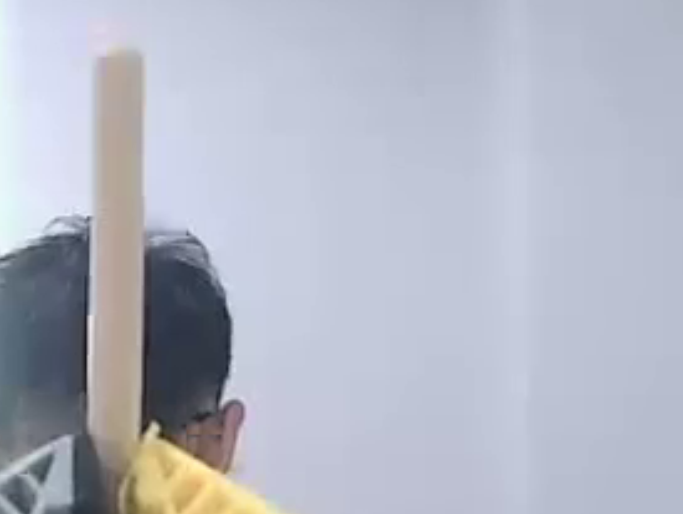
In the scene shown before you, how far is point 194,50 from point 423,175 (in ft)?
1.486

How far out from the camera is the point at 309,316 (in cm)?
189.5

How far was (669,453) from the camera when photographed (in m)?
1.762

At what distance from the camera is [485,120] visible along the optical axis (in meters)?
1.959

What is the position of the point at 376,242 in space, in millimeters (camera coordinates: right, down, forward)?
(57, -25, 1919)

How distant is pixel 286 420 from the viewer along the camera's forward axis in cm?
186.8

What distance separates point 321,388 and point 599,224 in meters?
0.502

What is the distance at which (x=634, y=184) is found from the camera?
1.819 m

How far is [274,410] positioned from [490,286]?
40.7cm

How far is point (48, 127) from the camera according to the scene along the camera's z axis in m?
1.961

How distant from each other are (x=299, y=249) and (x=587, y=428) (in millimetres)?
528

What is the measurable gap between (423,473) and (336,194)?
479 millimetres

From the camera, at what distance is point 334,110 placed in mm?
1955

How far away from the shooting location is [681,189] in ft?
5.954

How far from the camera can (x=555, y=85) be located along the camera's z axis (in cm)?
184.8

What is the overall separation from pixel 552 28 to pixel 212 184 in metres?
0.599

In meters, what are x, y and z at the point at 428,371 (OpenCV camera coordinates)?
(0.139, 0.186, 1.887)

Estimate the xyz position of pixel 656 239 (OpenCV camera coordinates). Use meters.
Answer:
(0.468, -0.026, 1.806)
